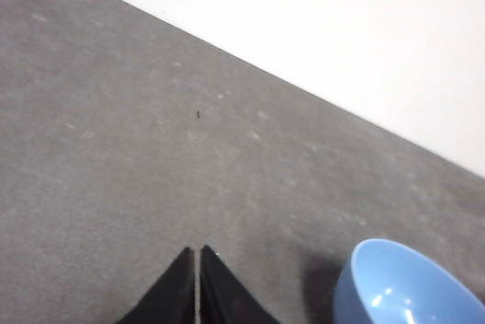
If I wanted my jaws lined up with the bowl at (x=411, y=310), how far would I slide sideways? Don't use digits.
Right by sixteen centimetres.

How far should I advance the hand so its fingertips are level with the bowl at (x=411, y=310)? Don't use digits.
Sixteen centimetres.

